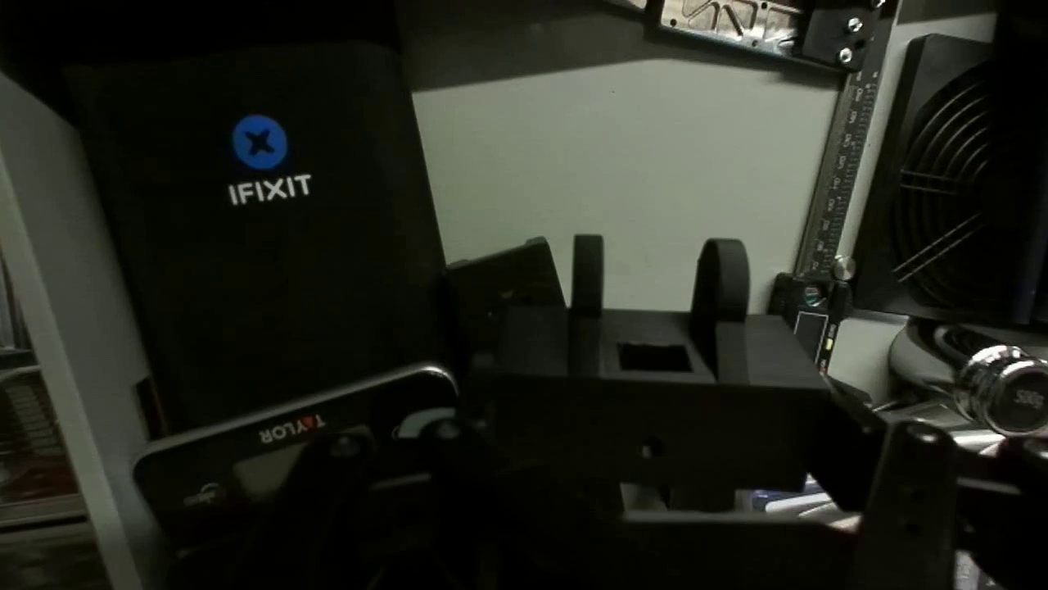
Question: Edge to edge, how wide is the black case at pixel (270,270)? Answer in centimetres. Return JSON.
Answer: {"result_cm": 13.3}

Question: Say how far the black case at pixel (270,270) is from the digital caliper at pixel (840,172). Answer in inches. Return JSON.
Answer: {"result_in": 10.4}

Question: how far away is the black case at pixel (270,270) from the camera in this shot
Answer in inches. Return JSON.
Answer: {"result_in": 10.2}

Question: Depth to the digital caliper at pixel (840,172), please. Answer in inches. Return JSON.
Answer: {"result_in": 11.1}

